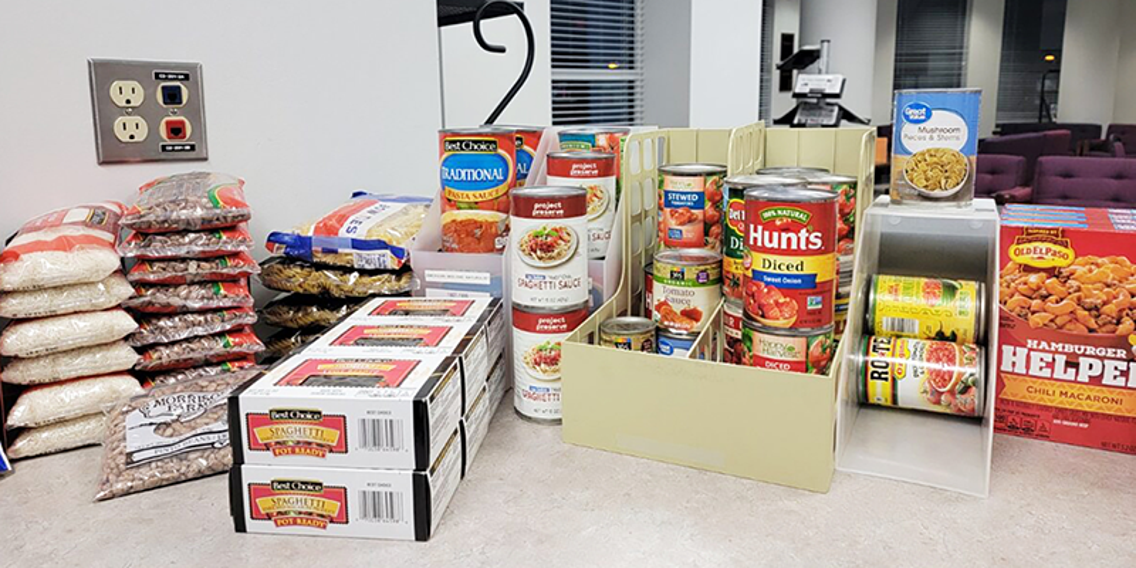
Operator: please estimate depth for the cardboard box of spaghetti at x=345, y=499
[centimeters] Leave out the unit.
Robot: 74.5
